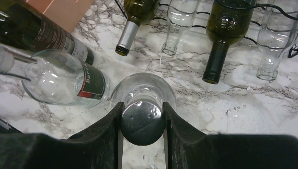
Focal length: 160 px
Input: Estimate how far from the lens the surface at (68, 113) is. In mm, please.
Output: The surface at (68, 113) sits about 390 mm away.
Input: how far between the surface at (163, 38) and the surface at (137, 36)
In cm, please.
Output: Close to 6.3 cm.
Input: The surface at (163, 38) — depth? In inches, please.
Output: That's 14.8 in.
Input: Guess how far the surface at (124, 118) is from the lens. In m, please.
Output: About 0.117 m.
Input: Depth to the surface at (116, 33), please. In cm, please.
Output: The camera is 40.3 cm from the surface at (116, 33).
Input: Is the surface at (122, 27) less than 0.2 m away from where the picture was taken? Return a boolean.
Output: False
